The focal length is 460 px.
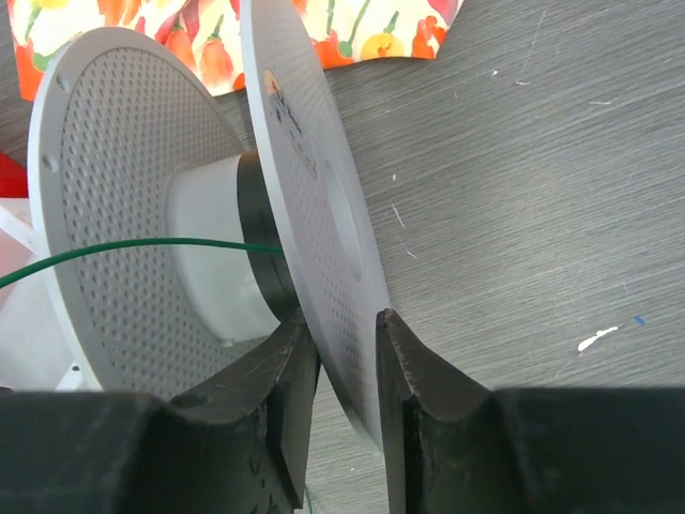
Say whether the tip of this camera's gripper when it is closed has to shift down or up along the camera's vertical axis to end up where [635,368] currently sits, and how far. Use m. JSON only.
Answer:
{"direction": "down", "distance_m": 0.052}

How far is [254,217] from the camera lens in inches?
6.49

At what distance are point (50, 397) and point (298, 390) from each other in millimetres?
84

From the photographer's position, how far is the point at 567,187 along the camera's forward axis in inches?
11.21

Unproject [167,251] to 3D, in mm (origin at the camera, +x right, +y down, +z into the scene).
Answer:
(-61, -2, 164)

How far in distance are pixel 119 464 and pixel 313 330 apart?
0.090 m

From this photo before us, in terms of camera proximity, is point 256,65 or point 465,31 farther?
point 465,31

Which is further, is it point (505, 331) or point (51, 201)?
point (505, 331)

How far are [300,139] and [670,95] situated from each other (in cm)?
25.2

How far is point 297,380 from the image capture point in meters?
0.108

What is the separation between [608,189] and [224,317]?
0.798ft

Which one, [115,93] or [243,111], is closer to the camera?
[115,93]

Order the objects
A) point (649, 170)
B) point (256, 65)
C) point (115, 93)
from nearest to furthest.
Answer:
point (256, 65) < point (115, 93) < point (649, 170)

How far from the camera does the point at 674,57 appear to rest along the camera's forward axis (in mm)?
268

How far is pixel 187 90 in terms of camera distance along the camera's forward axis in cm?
20.5

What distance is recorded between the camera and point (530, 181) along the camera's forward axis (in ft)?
0.943

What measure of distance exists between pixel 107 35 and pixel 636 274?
30.6 cm

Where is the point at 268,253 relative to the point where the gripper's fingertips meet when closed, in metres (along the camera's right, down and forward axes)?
(-0.027, -0.021, 0.017)

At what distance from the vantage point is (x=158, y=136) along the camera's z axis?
0.573ft

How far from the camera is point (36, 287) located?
34.3 centimetres

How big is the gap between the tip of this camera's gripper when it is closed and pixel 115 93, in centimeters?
10.8

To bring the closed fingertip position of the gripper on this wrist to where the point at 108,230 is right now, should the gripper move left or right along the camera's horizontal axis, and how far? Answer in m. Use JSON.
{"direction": "left", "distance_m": 0.072}

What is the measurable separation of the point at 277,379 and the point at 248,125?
0.252 meters

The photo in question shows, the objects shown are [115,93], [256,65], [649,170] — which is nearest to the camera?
[256,65]

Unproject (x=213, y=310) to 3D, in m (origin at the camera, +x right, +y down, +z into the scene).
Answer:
(-0.048, 0.020, 0.173)

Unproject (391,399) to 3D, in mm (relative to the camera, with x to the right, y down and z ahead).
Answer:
(11, 31, 100)

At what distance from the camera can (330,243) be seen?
0.153m
